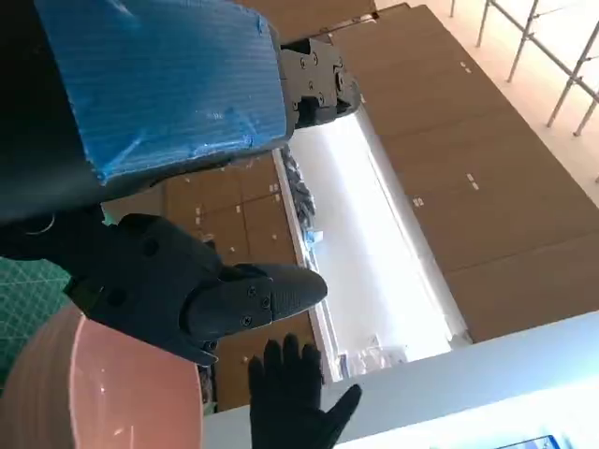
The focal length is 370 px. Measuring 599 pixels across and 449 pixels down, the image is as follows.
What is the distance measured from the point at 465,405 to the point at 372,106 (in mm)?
2238

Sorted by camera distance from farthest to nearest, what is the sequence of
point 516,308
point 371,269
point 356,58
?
point 356,58 > point 371,269 > point 516,308

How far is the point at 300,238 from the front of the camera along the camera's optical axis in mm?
2224

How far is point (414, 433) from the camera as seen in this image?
94.6 centimetres

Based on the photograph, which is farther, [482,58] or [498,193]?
[482,58]

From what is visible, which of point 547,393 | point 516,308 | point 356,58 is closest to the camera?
point 547,393

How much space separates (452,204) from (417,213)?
196 mm

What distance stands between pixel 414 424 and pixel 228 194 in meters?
1.86

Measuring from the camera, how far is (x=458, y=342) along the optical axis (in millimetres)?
1744

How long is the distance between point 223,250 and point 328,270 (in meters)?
0.67

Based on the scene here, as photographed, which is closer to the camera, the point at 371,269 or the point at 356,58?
the point at 371,269

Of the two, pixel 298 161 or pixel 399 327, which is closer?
pixel 399 327

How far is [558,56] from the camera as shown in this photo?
2.82m

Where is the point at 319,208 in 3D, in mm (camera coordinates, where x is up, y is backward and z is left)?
(136, -2656, -153)

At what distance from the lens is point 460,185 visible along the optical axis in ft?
6.92

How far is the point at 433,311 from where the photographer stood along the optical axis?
1958 millimetres

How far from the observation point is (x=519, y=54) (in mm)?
3014

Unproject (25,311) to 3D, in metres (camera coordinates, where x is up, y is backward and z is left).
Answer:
(-0.073, -0.315, 0.237)

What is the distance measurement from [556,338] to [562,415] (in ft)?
0.66

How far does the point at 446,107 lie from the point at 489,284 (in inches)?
52.97

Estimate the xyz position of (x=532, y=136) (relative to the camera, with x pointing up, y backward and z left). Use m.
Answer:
(0.546, -2.185, -1.404)

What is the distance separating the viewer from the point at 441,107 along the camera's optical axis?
8.270ft

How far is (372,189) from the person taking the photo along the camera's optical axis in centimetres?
261.9
